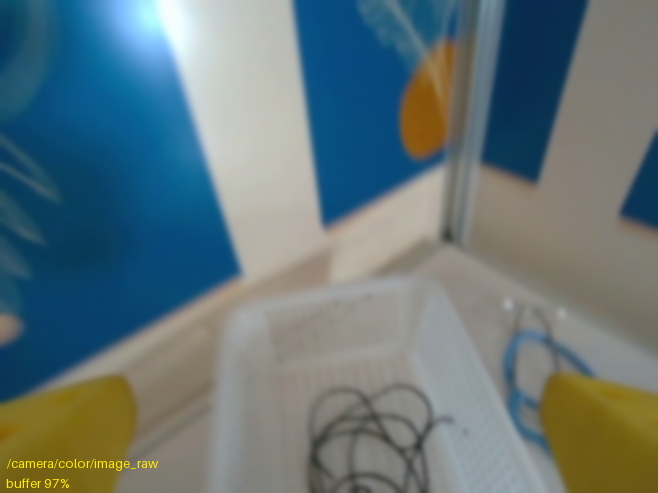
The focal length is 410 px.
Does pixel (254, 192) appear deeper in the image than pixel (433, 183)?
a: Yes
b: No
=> b
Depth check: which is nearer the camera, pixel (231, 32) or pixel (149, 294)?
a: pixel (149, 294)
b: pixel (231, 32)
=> b
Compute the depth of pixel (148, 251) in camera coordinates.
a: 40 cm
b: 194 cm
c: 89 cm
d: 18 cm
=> a
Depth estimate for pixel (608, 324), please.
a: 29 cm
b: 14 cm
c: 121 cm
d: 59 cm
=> d
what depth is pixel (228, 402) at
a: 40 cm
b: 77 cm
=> a
